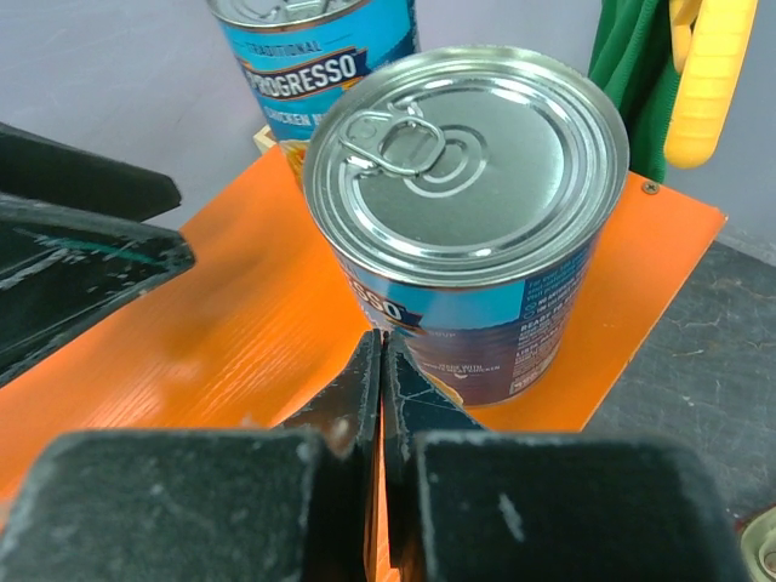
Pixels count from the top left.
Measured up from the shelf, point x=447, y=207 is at 11.0 cm.
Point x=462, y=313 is 9.5 cm above the shelf.
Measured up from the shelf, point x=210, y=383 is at 0.0 cm.
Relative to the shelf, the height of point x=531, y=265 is 11.0 cm.
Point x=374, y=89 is 11.3 cm above the shelf.
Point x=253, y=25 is 10.9 cm above the shelf.
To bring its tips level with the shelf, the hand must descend 6.8 cm.
